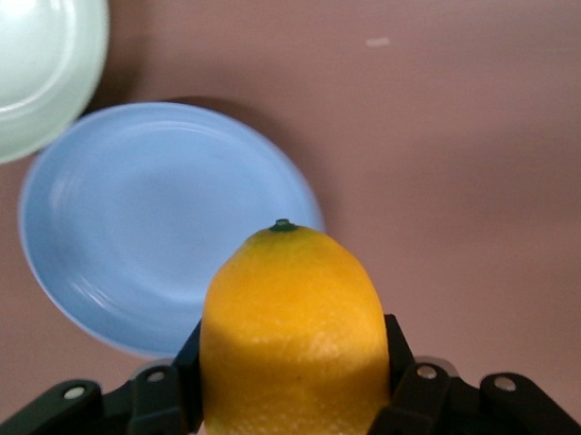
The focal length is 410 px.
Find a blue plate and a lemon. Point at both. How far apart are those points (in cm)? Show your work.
Blue plate: at (138, 202), depth ≈ 26.9 cm
Lemon: at (294, 342), depth ≈ 11.2 cm
Offset across the image ≈ 11.9 cm
Depth offset = 26.9 - 11.2 = 15.7 cm
Distance = √(offset across the image² + depth offset²) = √(11.9² + 15.7²) = 19.7 cm
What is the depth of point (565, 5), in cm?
24.4
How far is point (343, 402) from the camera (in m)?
0.111
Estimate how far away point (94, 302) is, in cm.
28.7
